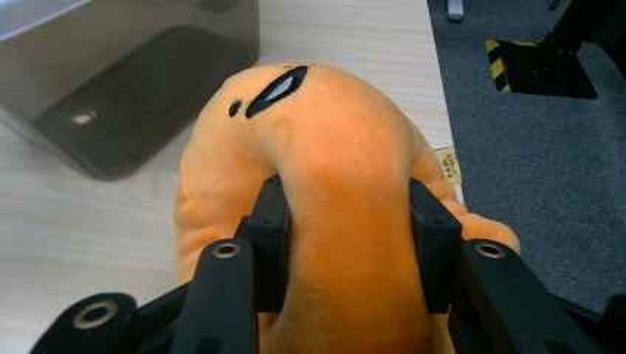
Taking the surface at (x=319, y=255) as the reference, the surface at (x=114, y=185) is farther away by 15.9 cm.
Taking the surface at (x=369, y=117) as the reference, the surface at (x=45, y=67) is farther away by 7.4 cm.
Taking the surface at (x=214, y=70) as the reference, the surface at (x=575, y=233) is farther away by 63.2 cm.
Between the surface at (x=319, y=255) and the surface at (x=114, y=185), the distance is 21.8 cm.
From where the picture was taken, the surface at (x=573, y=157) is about 105.5 cm away.
